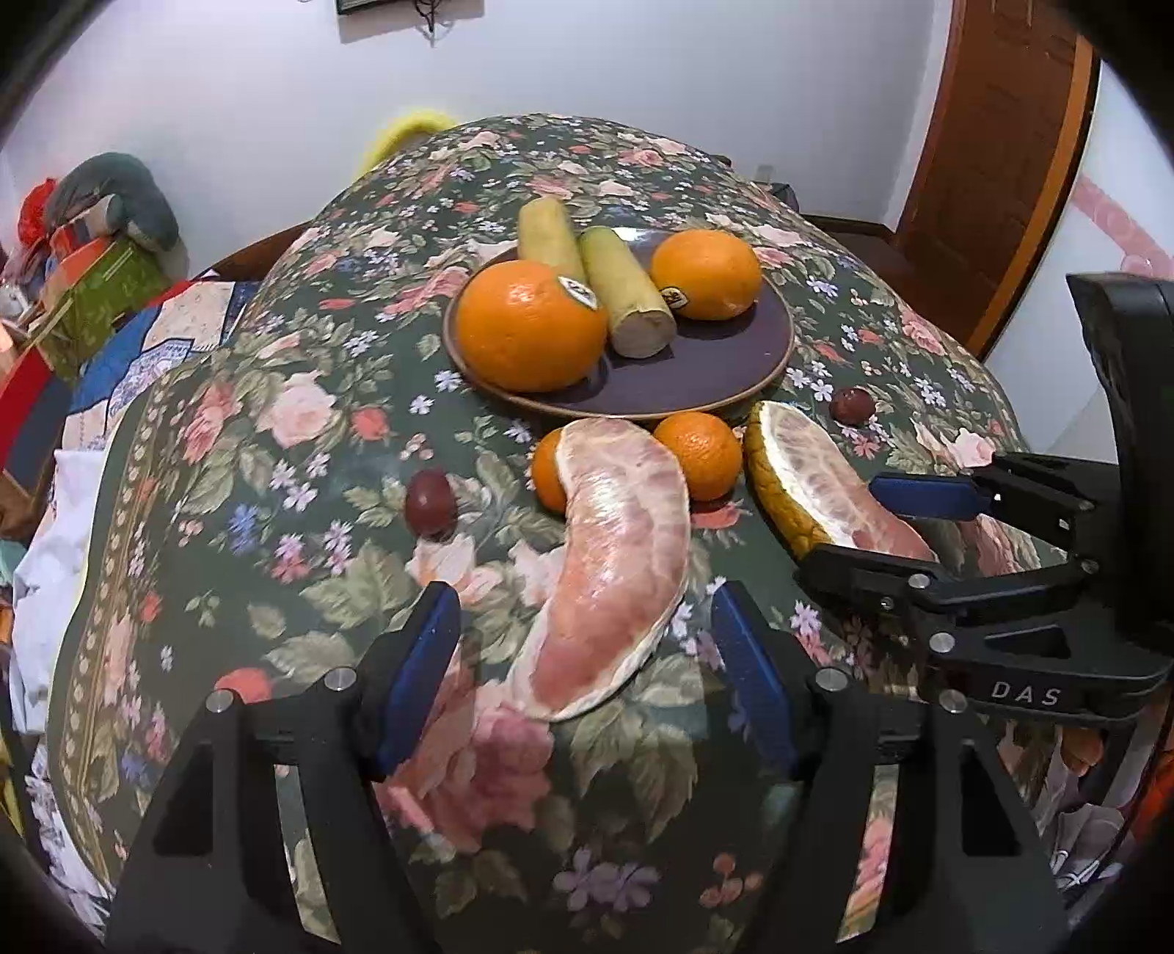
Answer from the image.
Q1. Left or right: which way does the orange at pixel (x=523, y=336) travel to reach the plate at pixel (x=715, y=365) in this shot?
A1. Right

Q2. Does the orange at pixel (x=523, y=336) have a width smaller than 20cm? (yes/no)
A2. Yes

